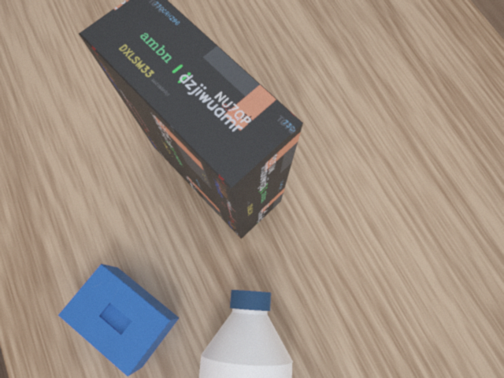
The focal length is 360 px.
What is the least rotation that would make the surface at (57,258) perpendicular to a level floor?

roughly 90°

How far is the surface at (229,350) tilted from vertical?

roughly 50°

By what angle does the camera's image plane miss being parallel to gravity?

roughly 73°

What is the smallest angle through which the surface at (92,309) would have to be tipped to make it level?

roughly 0°

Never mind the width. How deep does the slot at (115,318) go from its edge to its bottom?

roughly 0.4 cm

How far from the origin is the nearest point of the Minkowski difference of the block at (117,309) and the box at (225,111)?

roughly 8.1 cm

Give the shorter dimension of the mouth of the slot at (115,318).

roughly 1.2 cm

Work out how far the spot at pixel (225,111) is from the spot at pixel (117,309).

roughly 17.4 cm

